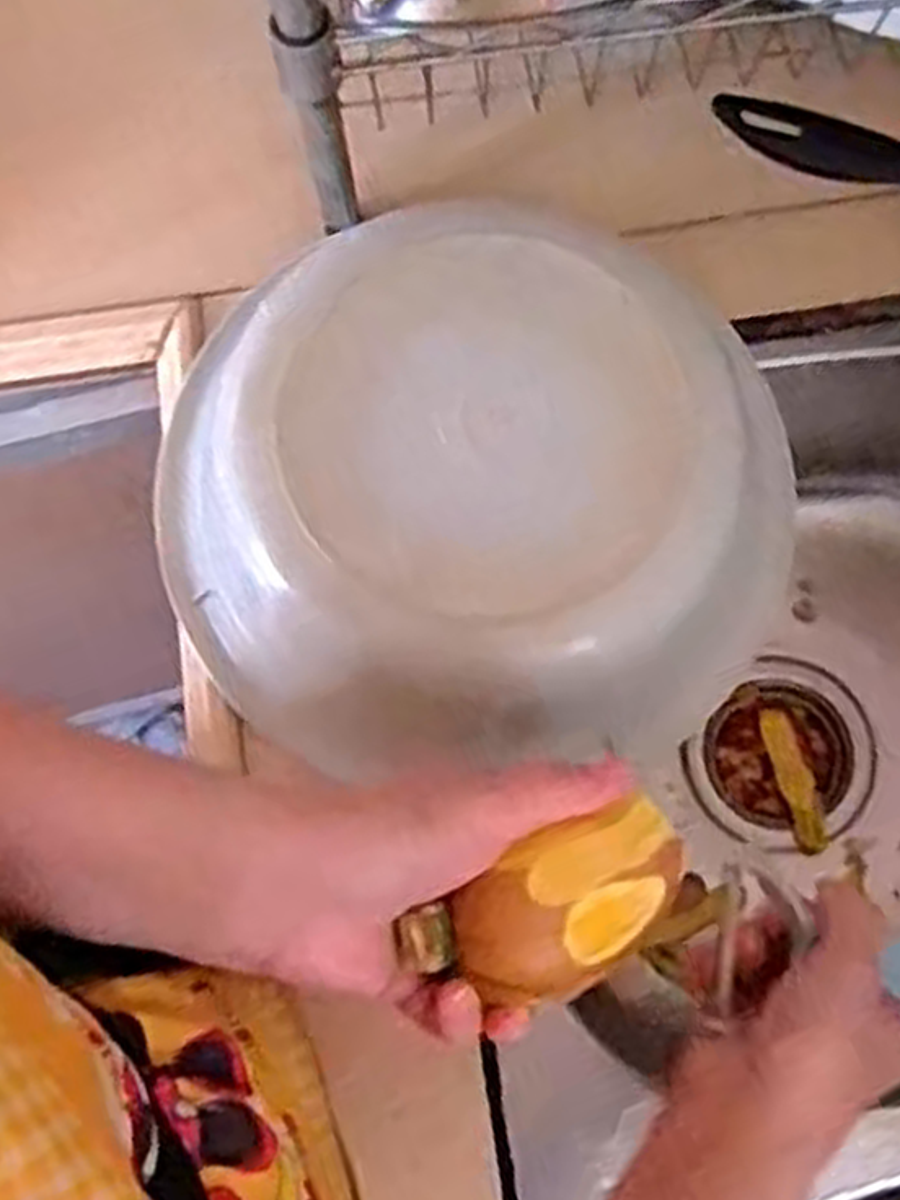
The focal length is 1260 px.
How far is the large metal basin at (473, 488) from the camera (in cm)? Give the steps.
Edge pixels: (152, 501), (797, 497)
Actual size ~ 27.1 cm
Apparent size = sqrt((797 - 152)**2 + (501 - 497)**2) = 645 px
Depth = focal length * actual size / apparent size = 1260 * 27.1 / 645 = 52.9 cm
